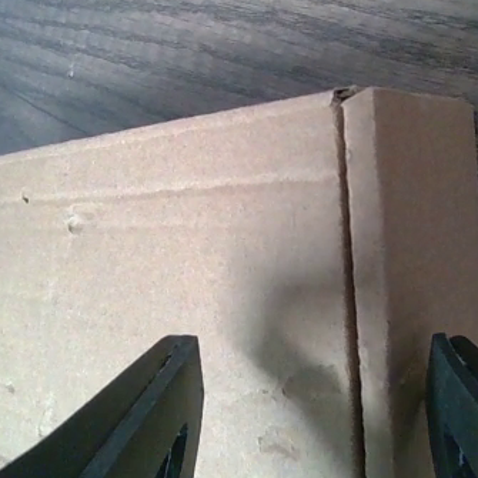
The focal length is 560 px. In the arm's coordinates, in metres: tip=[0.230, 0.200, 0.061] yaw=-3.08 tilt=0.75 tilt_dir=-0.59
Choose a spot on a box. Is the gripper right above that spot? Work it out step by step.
Box: pixel (303, 231)
Where the gripper would land: (314, 367)
Offset right in the picture ≈ -0.003 m
Offset up in the picture ≈ 0.023 m
Picture right, in the arm's axes = (cos(yaw), sin(yaw)) = (cos(-3.08), sin(-3.08)) = (-0.998, -0.062)
Picture up, in the arm's axes = (-sin(yaw), cos(yaw)) = (0.062, -0.998)
Move = offset right × picture right + offset up × picture up = -0.003 × (-0.998, -0.062) + 0.023 × (0.062, -0.998) = (0.004, -0.023) m
Goal = tip + move = (0.230, 0.200) + (0.004, -0.023) = (0.234, 0.177) m
Length of the move = √(0.004² + (-0.023)²) = 0.023 m
Lined up (within 0.02 m)? 0.023 ≥ 0.02, so no
